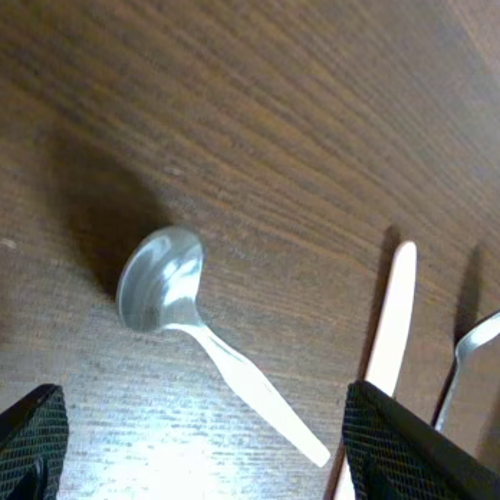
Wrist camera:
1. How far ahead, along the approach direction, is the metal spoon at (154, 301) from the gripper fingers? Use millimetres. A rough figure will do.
22 mm in the pointing direction.
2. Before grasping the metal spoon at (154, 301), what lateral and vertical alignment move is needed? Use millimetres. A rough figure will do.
Move 12 mm left and 12 mm up.
